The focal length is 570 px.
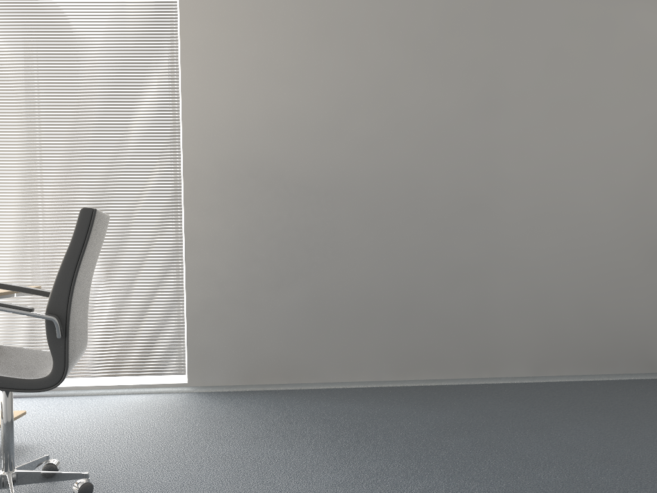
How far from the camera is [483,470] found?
2246mm

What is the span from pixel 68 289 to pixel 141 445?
3.53ft

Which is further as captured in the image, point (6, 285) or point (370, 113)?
point (370, 113)

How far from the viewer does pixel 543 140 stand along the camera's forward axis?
11.8 feet

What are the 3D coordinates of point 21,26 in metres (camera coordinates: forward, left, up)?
(3.55, 1.92, 1.37)

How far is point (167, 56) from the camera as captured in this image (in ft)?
11.7

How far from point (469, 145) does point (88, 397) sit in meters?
2.82

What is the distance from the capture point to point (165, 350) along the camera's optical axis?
360cm

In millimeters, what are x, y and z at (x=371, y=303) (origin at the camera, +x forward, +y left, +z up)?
(3574, -272, -357)

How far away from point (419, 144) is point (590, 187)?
44.4 inches

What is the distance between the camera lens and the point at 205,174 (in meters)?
3.53

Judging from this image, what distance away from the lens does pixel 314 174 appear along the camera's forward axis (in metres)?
3.55

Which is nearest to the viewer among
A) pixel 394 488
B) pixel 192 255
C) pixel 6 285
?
pixel 394 488

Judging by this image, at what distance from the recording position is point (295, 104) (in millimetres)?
3543

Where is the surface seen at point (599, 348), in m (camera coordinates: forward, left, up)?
(3.63, -1.73, -0.65)

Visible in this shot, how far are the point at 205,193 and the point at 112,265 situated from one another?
0.75 metres

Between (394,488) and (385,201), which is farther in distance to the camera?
(385,201)

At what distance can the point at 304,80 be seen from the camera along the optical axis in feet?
11.6

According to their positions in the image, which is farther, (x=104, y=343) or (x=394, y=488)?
(x=104, y=343)

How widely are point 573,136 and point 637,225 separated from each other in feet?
2.30

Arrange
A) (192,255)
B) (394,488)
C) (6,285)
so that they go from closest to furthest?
(394,488) < (6,285) < (192,255)

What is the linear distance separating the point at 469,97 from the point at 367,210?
961mm

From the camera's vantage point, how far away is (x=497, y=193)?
3.60 meters
